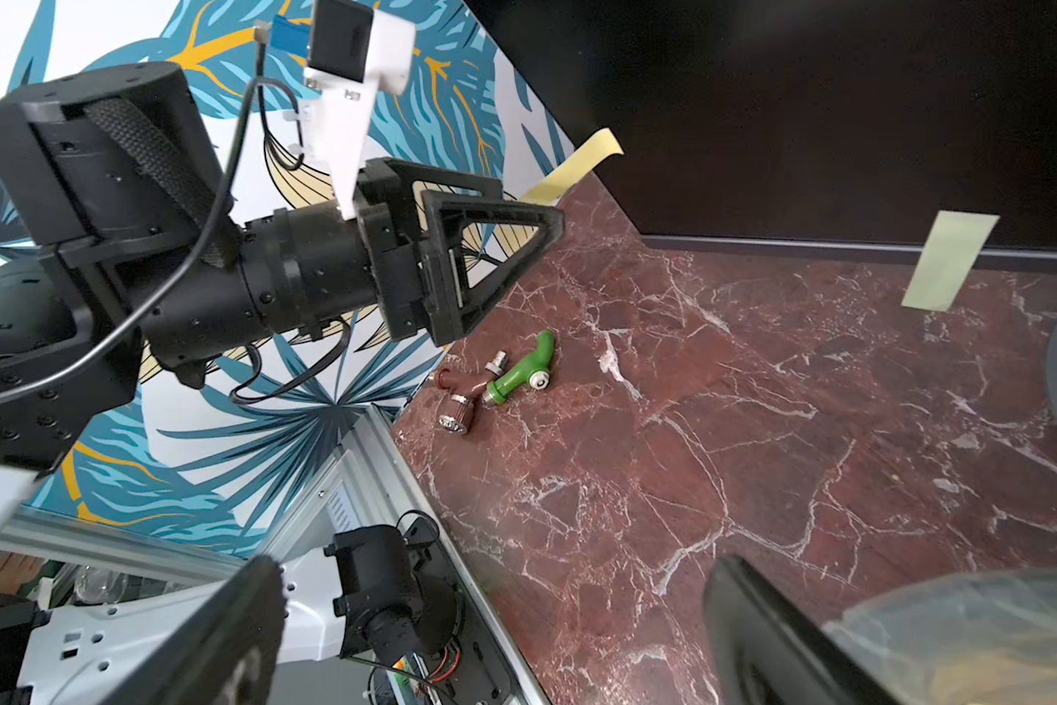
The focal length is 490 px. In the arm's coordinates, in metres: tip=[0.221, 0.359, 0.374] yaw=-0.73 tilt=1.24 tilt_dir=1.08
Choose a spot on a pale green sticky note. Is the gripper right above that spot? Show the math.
Pale green sticky note: pixel (959, 234)
Going straight down, the gripper lands at: (810, 699)
Error right in the picture ≈ 0.145 m
Error up in the picture ≈ 0.144 m
Picture right, in the arm's axes = (cos(yaw), sin(yaw)) = (cos(-0.73), sin(-0.73)) = (0.745, -0.667)
Picture up, in the arm's axes = (-sin(yaw), cos(yaw)) = (0.667, 0.745)
Move = error right × picture right + error up × picture up = 0.145 × (0.745, -0.667) + 0.144 × (0.667, 0.745) = (0.204, 0.011) m
Goal = tip + move = (0.221, 0.359) + (0.204, 0.011) = (0.425, 0.370) m
Distance to move = √(0.204² + 0.011²) = 0.204 m
Lined up (within 0.02 m)? 0.204 ≥ 0.02, so no
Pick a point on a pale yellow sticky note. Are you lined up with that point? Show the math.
Pale yellow sticky note: pixel (603, 145)
Going straight down, the gripper lands at: (810, 699)
Error right in the picture ≈ 0.018 m (measured in the arm's xy plane; from this camera angle, the point appears left of the landing spot)
Error up in the picture ≈ 0.216 m
Picture right, in the arm's axes = (cos(yaw), sin(yaw)) = (cos(-0.73), sin(-0.73)) = (0.745, -0.667)
Picture up, in the arm's axes = (-sin(yaw), cos(yaw)) = (0.667, 0.745)
Move = error right × picture right + error up × picture up = 0.018 × (0.745, -0.667) + 0.216 × (0.667, 0.745) = (0.157, 0.149) m
Goal = tip + move = (0.221, 0.359) + (0.157, 0.149) = (0.378, 0.508) m
Distance to move = √(0.157² + 0.149²) = 0.216 m
Lined up (within 0.02 m)? 0.216 ≥ 0.02, so no
